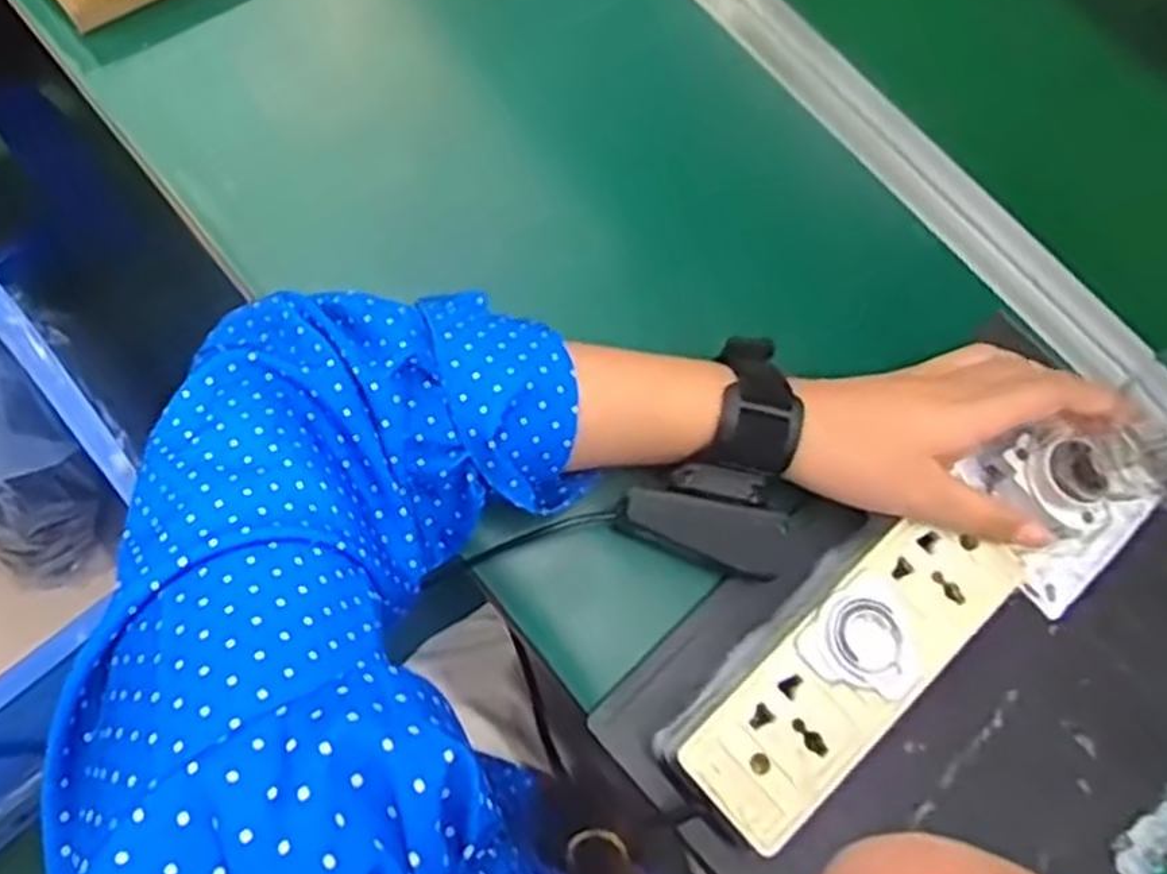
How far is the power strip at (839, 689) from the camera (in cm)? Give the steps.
Opposite edges: (1011, 548), (744, 843)
Physical size ≈ 16.7 cm
Size in the image = √((1011 - 744)² + (843 - 548)²) = 398 px
Focal length ≈ 980 px
Depth = focal length · physical size / size in the image = 980 · 16.7 / 398 = 41.1 cm
